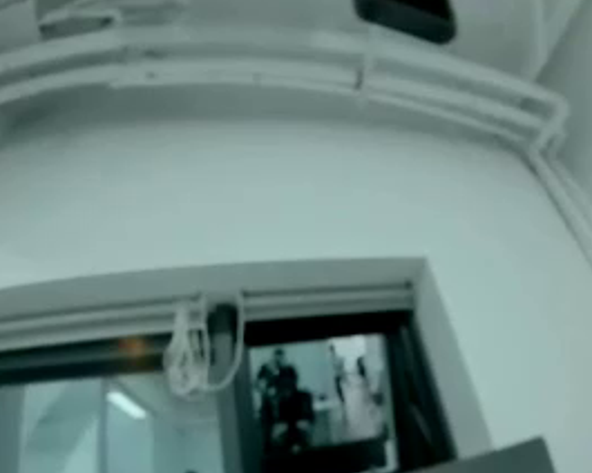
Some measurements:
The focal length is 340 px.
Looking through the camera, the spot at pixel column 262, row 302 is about 1.28 m away.
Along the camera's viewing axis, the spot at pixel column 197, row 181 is 1.49 m out.
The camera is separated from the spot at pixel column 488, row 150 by 2.01 m.
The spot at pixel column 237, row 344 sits 1.23 m from the camera.
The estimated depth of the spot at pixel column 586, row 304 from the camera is 1.20 m.
